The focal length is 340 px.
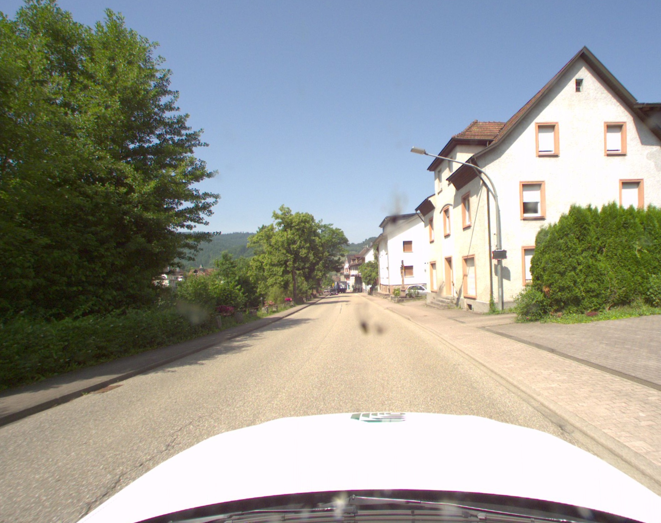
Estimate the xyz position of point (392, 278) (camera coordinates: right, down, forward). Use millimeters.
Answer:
(7641, 2027, 39676)

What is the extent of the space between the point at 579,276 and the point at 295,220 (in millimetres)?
27557

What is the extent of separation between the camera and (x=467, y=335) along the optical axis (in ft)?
30.7

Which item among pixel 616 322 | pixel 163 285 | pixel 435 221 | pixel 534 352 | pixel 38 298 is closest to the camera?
pixel 534 352

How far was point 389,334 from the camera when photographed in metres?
10.8

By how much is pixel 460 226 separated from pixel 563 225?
787cm

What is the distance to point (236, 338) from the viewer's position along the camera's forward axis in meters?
12.7

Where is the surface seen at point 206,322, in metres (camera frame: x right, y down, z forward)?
(-4.54, 2.30, 13.23)

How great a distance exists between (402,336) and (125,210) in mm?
8929

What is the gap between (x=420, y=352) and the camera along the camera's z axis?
24.8 feet

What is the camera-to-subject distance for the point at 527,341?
7430mm

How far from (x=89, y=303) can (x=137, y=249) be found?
2454mm

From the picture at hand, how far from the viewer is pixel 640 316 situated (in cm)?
869

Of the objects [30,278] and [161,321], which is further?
[161,321]

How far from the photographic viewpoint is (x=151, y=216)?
35.4 ft

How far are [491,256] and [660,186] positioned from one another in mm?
9122

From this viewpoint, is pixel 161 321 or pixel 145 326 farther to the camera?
pixel 161 321

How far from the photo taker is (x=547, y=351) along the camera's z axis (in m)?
6.29

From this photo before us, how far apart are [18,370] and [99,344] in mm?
1769

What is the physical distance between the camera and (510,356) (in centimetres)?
626

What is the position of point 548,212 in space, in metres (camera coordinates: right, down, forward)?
(10.24, -2.29, 14.69)

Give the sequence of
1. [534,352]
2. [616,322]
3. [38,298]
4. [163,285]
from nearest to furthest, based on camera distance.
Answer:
1. [534,352]
2. [616,322]
3. [38,298]
4. [163,285]

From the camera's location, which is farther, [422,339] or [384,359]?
[422,339]
